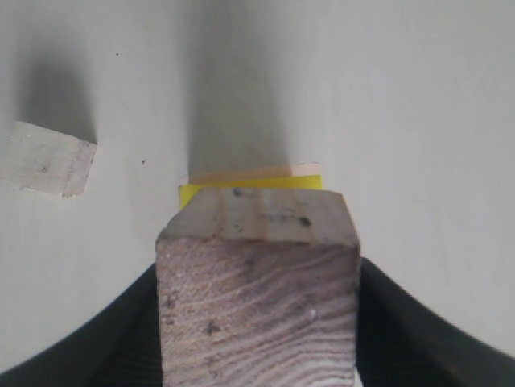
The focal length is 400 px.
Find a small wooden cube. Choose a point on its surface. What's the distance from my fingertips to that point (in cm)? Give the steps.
Where the fingertips would meet: pixel (261, 288), depth ≈ 12.0 cm
Small wooden cube: pixel (45, 160), depth ≈ 25.2 cm
Ahead = object depth - fingertip depth = 25.2 - 12.0 = 13.2 cm
Right of the fingertips ≈ -13.4 cm
Down from the fingertips ≈ -4.4 cm
Total distance = √(ahead² + right² + down²) = √(13.2² + (-13.4)² + (-4.4)²) = 19.3 cm
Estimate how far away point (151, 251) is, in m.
0.30
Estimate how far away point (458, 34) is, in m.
0.33
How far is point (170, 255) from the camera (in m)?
0.09
